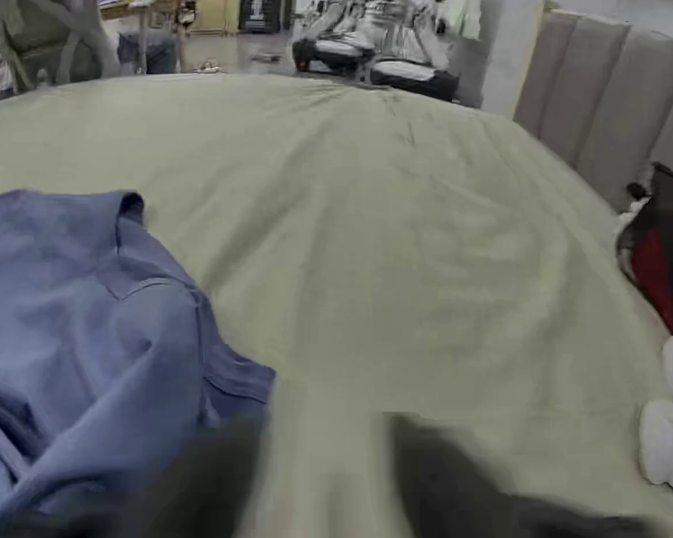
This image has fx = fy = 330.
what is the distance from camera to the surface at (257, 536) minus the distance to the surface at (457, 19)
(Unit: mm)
-2202 mm

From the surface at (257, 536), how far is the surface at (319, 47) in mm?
3537 mm

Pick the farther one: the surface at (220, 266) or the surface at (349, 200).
the surface at (349, 200)

